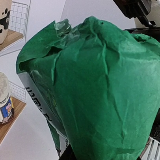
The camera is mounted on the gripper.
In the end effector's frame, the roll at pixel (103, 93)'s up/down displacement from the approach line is 6 cm up.
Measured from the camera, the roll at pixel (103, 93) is 5 cm away.
